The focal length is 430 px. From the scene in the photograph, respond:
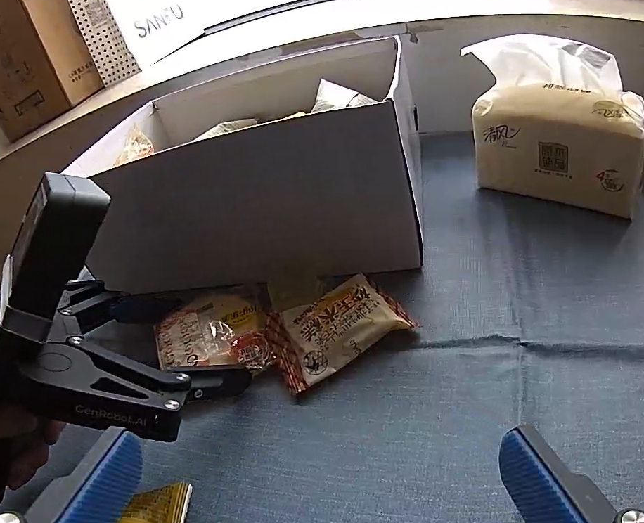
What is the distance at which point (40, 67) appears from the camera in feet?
2.220

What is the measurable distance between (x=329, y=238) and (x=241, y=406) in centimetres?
12.3

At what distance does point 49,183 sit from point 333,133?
0.154 m

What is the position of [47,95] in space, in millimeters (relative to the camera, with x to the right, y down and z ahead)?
(-561, -361, 718)

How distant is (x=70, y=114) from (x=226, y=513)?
727mm

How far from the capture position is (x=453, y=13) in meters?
0.391

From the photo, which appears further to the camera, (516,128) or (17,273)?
(516,128)

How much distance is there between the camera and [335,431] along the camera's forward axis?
0.213m

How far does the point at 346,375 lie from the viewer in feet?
0.785

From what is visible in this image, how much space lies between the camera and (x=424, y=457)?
0.188 meters

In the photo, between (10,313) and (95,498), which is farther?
(10,313)

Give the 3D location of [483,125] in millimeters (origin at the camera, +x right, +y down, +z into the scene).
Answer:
(123, -107, 307)

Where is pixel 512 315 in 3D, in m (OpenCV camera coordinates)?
(0.114, 0.030, 0.239)

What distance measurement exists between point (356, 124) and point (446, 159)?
200 mm

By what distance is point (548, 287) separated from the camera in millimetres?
248

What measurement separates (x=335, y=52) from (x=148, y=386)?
34.9 centimetres

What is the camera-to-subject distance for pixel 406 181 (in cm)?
25.1

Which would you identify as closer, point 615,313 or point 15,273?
point 15,273

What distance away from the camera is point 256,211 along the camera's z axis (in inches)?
11.20

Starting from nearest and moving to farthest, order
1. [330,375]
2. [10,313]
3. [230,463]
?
[10,313] < [230,463] < [330,375]

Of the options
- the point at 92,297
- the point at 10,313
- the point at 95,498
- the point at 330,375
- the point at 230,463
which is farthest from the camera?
the point at 92,297

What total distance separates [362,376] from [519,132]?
0.212 metres

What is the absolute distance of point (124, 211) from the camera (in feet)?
0.993
